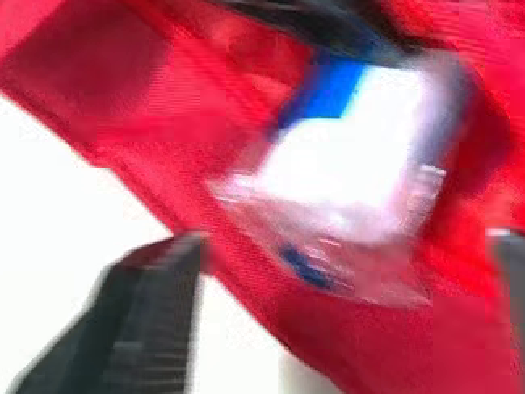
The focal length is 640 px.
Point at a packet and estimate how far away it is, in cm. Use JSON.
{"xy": [351, 163], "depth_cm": 11.4}
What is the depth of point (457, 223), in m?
0.134
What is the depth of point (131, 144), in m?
0.159
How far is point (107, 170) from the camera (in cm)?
15.9
